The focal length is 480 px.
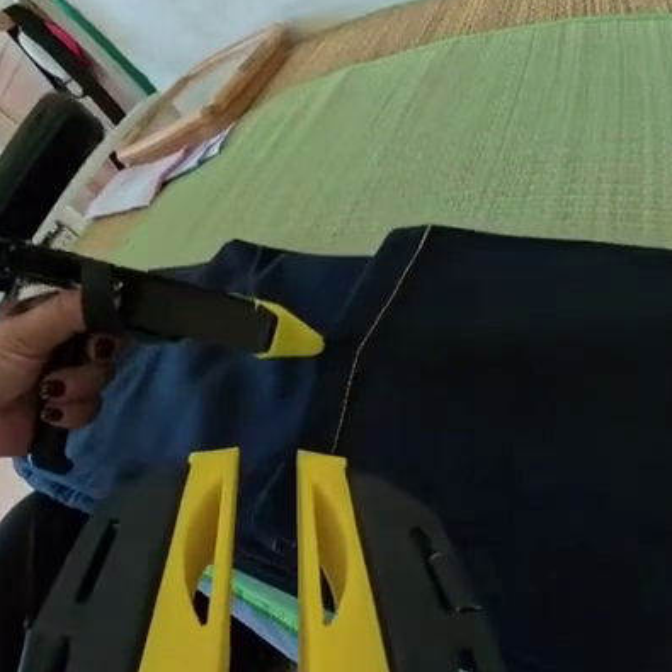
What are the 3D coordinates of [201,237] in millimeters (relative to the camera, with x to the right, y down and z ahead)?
(-207, -163, 749)

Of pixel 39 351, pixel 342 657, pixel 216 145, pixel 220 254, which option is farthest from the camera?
pixel 216 145

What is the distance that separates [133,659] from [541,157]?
536mm

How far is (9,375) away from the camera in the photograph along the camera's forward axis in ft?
0.69

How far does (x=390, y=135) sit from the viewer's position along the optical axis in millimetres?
646

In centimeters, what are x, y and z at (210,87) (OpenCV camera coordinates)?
(-28.2, -62.8, 111.0)

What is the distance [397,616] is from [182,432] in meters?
0.39

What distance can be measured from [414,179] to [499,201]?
0.403 feet

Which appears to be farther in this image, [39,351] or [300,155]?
[300,155]

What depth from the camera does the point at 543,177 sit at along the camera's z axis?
1.478 ft

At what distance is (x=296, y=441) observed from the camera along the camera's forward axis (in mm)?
357

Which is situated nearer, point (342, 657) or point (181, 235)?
point (342, 657)

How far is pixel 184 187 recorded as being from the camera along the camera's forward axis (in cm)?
94.3

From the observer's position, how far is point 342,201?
1.951 feet

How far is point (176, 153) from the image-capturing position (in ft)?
3.58

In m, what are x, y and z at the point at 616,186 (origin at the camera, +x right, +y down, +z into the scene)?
(0.253, -0.147, 0.400)

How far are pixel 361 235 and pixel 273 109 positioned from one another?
580mm

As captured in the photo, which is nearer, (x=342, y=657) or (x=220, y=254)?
(x=342, y=657)

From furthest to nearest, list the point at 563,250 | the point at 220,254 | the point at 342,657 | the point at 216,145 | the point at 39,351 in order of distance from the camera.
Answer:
the point at 216,145 > the point at 220,254 > the point at 563,250 > the point at 39,351 > the point at 342,657

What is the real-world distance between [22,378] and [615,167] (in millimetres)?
502

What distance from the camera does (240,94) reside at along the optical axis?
3.422 feet

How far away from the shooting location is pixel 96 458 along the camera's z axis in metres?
0.47

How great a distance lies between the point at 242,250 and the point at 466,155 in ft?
0.92
